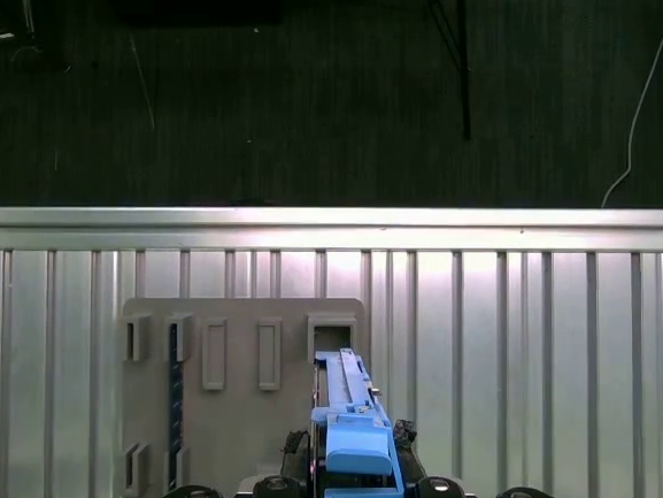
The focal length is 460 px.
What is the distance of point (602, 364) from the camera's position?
0.398 m

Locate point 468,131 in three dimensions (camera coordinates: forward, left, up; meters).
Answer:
(1.207, -0.359, 0.308)

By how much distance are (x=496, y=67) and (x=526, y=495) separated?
1296mm

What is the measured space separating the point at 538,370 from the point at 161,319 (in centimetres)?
32.8

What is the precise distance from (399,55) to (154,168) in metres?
0.709

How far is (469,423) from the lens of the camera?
1.289 ft

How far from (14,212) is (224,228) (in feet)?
0.606

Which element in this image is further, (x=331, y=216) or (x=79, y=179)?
(x=79, y=179)

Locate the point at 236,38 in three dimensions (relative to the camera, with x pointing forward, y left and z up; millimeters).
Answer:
(1201, 253, 557)

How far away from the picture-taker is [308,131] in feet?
3.916

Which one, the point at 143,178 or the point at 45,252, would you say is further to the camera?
the point at 143,178

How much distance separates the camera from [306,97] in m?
1.197

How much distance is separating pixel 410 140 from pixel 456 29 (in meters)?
0.292

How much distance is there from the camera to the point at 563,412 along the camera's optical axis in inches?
15.55

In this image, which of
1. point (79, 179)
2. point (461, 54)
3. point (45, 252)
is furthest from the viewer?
point (79, 179)

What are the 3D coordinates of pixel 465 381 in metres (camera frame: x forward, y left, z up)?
(0.394, -0.116, -0.115)

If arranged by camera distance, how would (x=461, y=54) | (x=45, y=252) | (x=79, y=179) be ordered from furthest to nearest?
(x=79, y=179) → (x=461, y=54) → (x=45, y=252)

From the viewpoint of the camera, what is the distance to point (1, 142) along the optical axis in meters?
1.183

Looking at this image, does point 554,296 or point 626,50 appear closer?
point 554,296

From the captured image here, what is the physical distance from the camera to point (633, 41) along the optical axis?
4.070 feet

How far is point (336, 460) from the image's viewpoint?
0.411ft

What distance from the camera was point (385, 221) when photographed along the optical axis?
0.398m

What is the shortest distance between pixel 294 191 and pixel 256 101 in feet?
0.844
